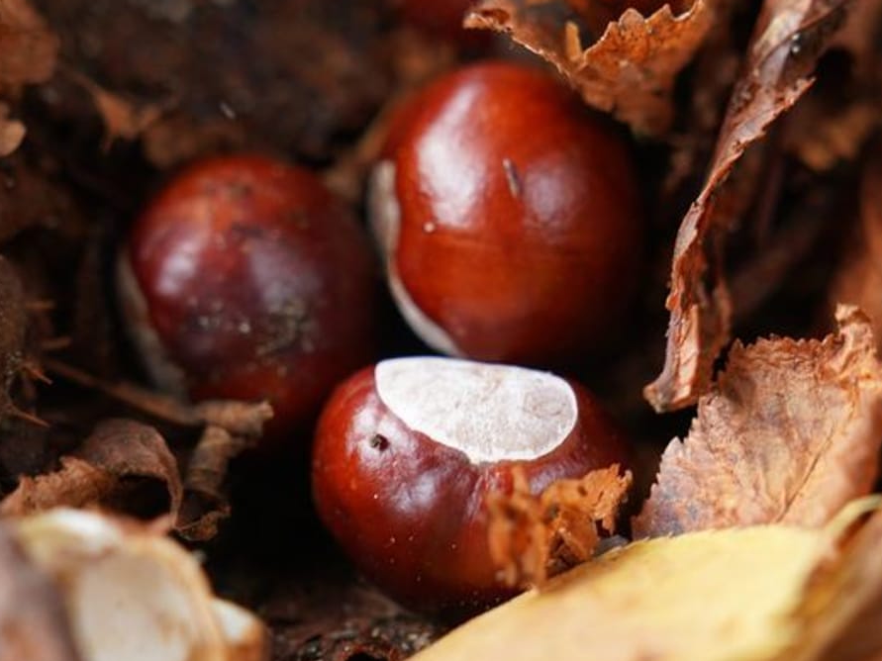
Grasp planning: width of the chestnut with white scar at (444,465)? [inches]
1.2 inches.

how far away is the chestnut with white scar at (444,465) from the camera in this shot
[inches]
7.9 inches.

